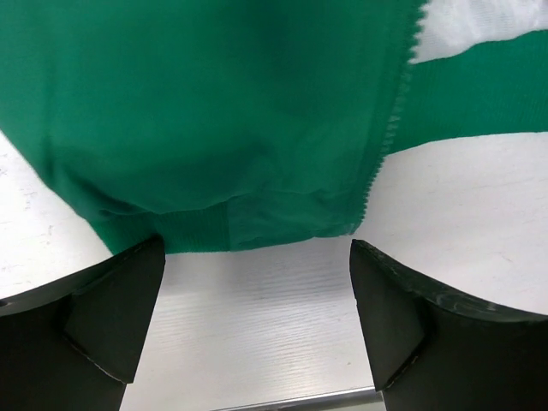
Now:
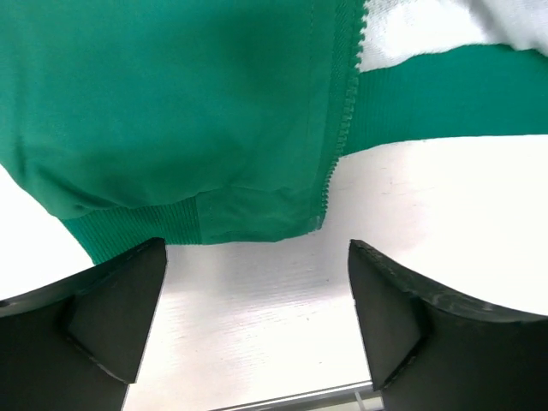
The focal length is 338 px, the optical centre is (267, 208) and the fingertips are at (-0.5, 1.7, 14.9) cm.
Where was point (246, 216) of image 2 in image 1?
[278, 220]
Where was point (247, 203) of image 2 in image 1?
[280, 207]
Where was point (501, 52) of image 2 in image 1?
out of view
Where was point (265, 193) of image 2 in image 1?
[300, 196]
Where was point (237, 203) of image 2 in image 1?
[270, 207]
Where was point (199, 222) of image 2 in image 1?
[228, 227]
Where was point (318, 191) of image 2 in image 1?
[359, 193]
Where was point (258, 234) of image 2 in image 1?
[288, 238]
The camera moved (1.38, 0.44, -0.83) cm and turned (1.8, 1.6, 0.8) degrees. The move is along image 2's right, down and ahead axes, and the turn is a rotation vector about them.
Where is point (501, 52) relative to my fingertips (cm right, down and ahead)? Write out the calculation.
Match in image 1: out of view, so can't triangulate
Depth ≈ 13.0 cm
Right of the camera = (x - centre x) · depth / focal length = (501 - 267) · 13.0 / 338 = 9.0 cm
Down from the camera = (y - centre y) · depth / focal length = (52 - 208) · 13.0 / 338 = -6.0 cm
From the fingertips = (right, down, depth) - fingertips = (9.0, -6.0, 13.0) - (-0.5, 1.7, 14.9) = (9.5, -7.7, -1.9) cm
Would the fingertips close on that exact spot? no
